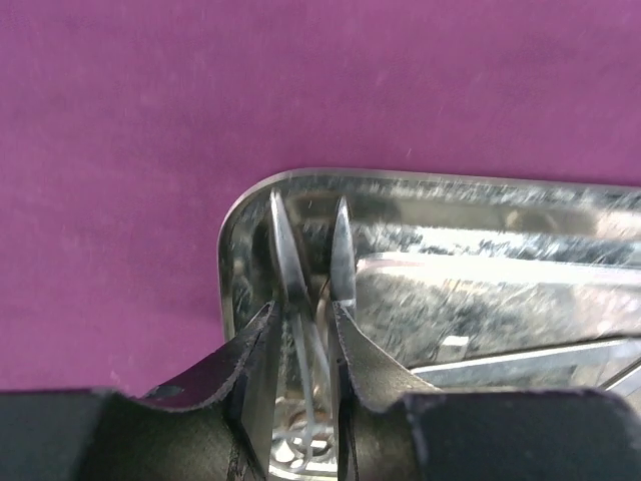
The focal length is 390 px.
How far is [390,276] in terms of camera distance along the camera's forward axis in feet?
0.480

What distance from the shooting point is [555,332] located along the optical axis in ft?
0.515

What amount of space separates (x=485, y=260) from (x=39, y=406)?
0.138 meters

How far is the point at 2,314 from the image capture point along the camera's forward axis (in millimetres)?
159

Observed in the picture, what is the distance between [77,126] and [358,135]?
91 millimetres

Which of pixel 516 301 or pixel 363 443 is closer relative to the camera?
pixel 363 443

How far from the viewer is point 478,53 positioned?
0.373 ft

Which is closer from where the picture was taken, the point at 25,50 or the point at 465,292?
the point at 25,50

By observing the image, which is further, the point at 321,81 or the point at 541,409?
the point at 321,81

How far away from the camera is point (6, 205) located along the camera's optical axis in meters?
0.138

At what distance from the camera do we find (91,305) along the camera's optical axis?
156 mm

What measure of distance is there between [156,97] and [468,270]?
122 millimetres

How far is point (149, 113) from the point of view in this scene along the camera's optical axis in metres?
0.123

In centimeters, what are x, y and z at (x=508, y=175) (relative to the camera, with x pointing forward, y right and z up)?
(12.9, 6.0, 2.3)

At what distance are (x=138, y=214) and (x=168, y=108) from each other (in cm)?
4.0

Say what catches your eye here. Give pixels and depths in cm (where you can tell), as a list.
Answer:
- thin ring-handled instrument (305, 351)
- tray floor (501, 302): 15.1 cm

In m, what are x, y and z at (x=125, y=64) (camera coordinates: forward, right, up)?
(0.117, -0.061, 0.054)

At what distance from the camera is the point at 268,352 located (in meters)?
0.117
